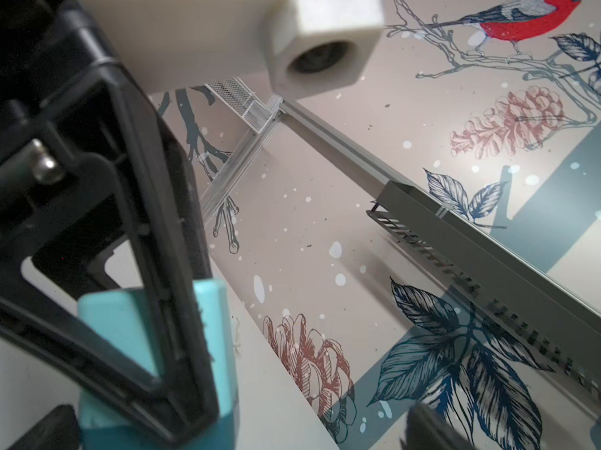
Find the depth of point (147, 18). (Unit: millimeters)
=> 78
Of point (299, 385) and point (242, 302), which sits deeper in the scene?
=> point (242, 302)
Camera distance of point (147, 390) (millimeters)?
=> 72
How far away does point (596, 213) sit from the point where this was shot (millimeters)?
=> 594
Find the distance between point (596, 213) and point (299, 385). (Unit: millimeters)
=> 564
how far point (147, 390) from point (91, 391)
(Unit: millimeters)
=> 14
I want to know how far point (248, 210) is from the camera. (Unit: millimeters)
=> 865
What's the distance from my viewpoint to point (91, 391) (millimeters)?
=> 70
